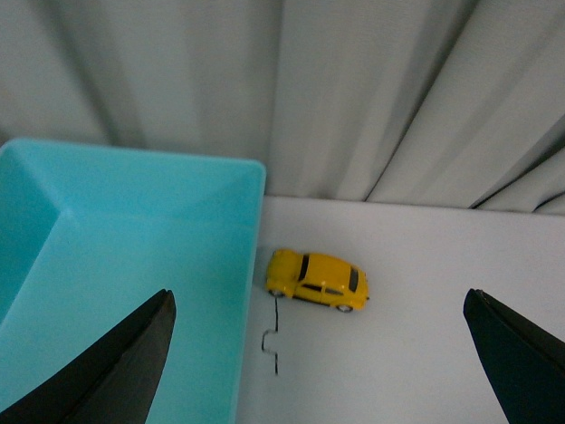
The surface at column 416, row 82 has a depth from the camera of 30.1 cm.
With the surface at column 402, row 40 set to zero depth, the surface at column 473, row 148 sits at 9.0 cm.
A straight line from the surface at column 33, row 337 to the teal bin seen at column 251, row 184 would be 24.7 cm long.
